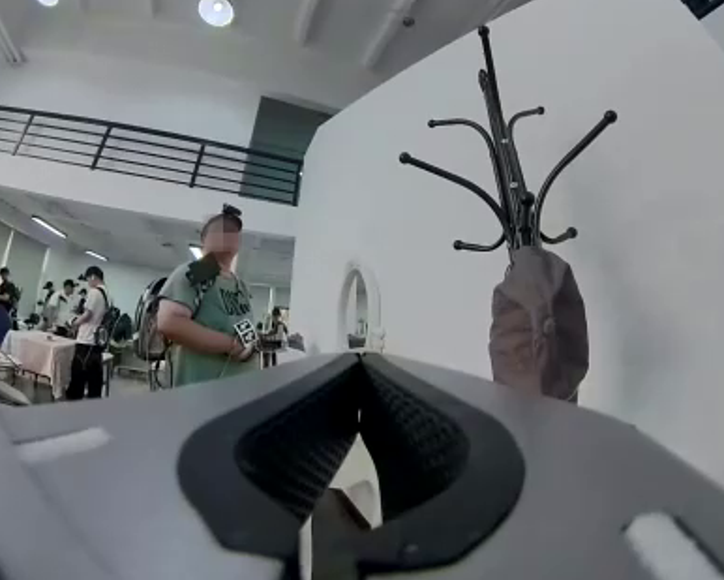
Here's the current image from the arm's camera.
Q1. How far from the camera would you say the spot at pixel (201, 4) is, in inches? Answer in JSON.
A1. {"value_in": 95.5}

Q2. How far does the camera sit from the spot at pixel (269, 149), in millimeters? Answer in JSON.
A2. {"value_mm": 4229}

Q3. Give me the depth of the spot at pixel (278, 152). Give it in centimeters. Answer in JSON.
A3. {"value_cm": 429.2}

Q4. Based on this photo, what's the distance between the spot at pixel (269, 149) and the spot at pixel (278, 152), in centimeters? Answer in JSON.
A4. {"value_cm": 17.4}

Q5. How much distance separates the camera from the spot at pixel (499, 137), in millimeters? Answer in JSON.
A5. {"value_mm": 446}

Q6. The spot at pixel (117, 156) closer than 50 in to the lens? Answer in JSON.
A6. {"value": false}

